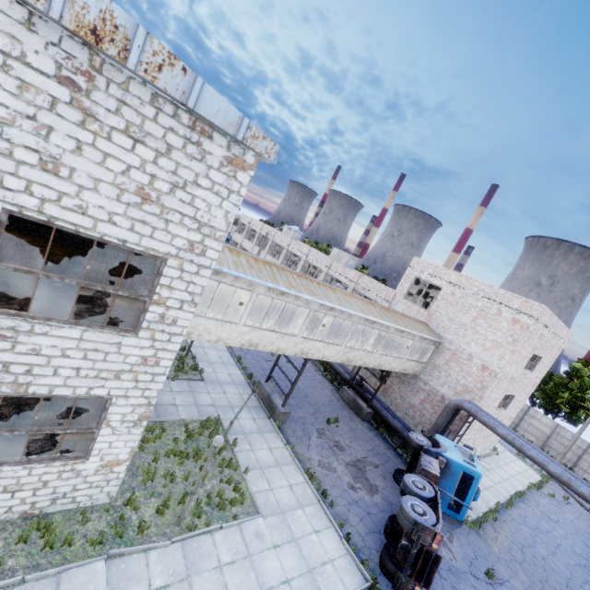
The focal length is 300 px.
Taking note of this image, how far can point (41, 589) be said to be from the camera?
6773 millimetres

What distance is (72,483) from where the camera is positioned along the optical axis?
8125 mm

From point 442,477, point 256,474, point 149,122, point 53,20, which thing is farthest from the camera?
point 442,477

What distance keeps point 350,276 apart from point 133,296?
81.4 ft

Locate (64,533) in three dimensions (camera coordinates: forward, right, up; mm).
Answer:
(7711, -6012, -6229)

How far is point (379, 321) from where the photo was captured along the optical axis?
1631cm

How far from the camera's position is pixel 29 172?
5195 millimetres

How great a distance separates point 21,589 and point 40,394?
14.3 ft

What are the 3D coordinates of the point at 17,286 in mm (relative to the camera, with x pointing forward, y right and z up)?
(8883, -8369, 264)

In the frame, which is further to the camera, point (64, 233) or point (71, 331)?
point (64, 233)

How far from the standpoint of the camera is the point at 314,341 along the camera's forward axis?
1466cm

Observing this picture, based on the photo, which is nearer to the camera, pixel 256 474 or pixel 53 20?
pixel 53 20

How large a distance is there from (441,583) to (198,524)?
10.1 meters

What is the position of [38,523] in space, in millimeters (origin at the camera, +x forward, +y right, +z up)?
(7613, -6626, -5888)

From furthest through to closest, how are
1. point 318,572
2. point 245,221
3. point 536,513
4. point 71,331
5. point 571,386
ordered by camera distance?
1. point 245,221
2. point 571,386
3. point 536,513
4. point 318,572
5. point 71,331

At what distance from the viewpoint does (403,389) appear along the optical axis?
900 inches

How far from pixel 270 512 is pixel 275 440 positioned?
3957mm

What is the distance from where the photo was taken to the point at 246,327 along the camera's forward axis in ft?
40.1

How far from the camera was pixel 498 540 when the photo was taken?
623 inches

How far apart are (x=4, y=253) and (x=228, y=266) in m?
7.78

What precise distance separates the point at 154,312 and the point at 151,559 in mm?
6992

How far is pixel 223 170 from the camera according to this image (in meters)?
6.80

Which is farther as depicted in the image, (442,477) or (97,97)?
(442,477)
